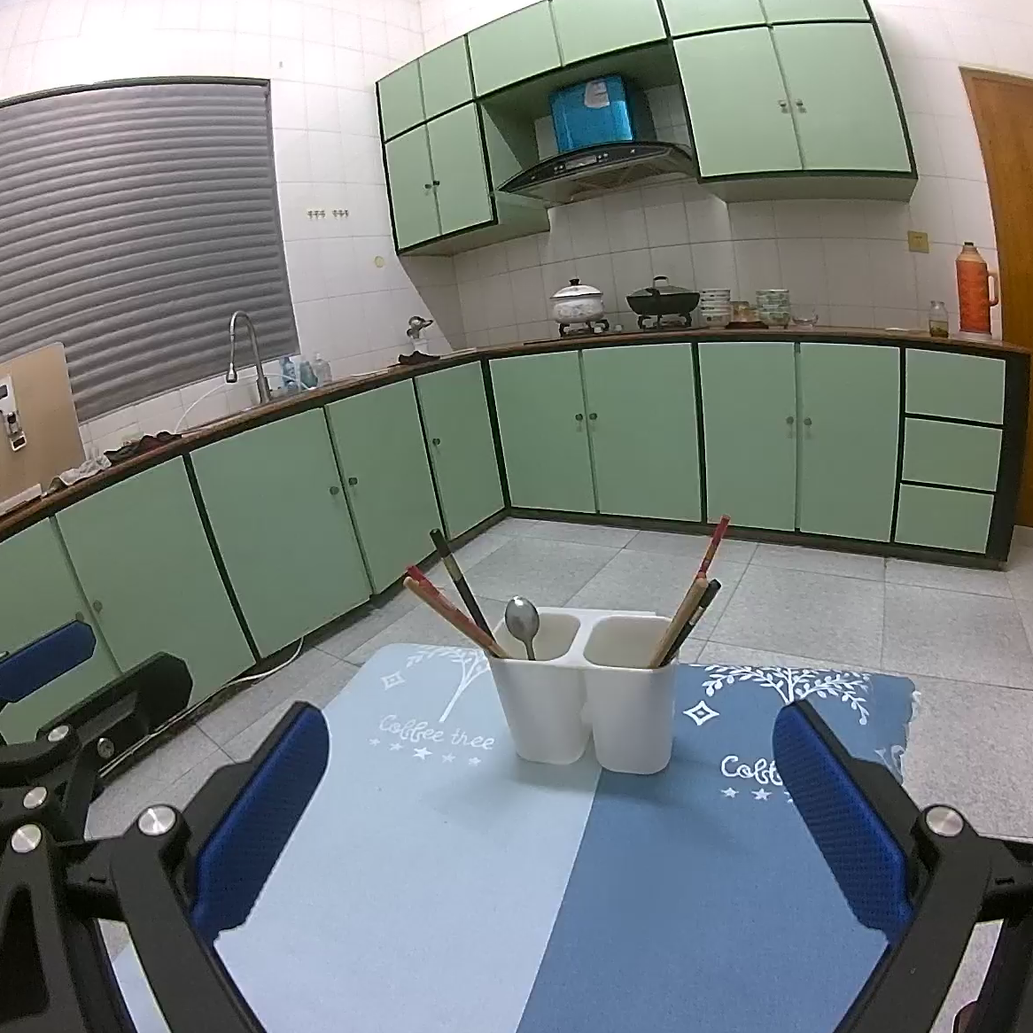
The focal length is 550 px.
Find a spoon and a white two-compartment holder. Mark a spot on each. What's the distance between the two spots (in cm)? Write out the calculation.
Spoon: at (523, 619), depth ≈ 46.8 cm
White two-compartment holder: at (592, 683), depth ≈ 40.4 cm
Offset in the image plane ≈ 6.9 cm
Depth offset = 46.8 - 40.4 = 6.4 cm
Total distance = √(offset in the image plane² + depth offset²) = √(6.9² + 6.4²) = 9.4 cm
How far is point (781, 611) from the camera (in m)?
1.525
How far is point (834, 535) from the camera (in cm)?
179.3
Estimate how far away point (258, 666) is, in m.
1.552
